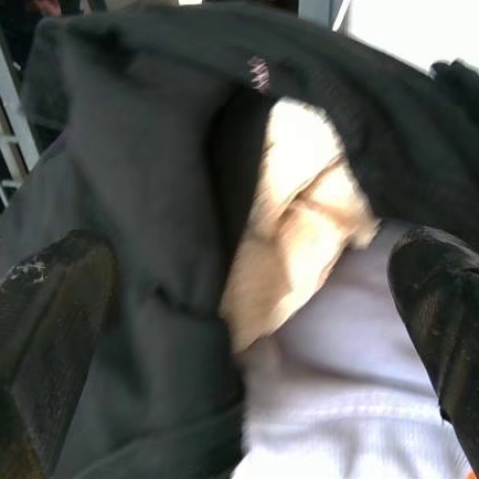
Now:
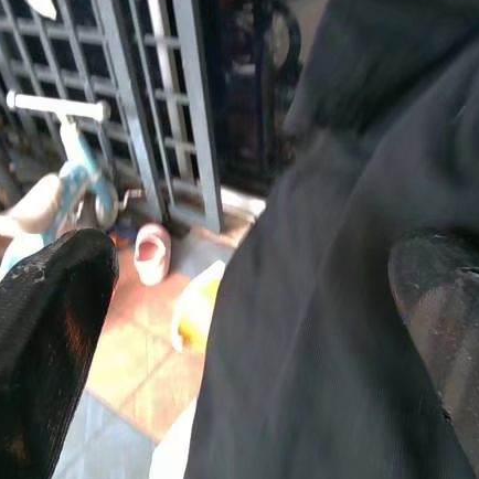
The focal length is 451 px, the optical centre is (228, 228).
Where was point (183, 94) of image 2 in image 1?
[12, 134]
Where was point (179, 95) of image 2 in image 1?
[9, 135]
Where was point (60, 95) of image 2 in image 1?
out of view
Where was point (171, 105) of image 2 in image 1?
[3, 145]
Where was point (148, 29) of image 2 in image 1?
out of view
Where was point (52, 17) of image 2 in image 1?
out of view
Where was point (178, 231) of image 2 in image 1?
hidden
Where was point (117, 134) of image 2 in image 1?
out of view
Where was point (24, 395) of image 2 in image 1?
on the gripper
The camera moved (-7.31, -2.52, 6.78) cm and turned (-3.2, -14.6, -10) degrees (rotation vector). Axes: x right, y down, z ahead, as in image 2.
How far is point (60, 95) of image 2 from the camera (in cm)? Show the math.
In image 1: out of view, so can't triangulate
Depth by eye ≈ 123.1 cm
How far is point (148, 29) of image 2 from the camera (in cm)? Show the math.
In image 1: out of view, so can't triangulate
Depth by eye ≈ 99.7 cm
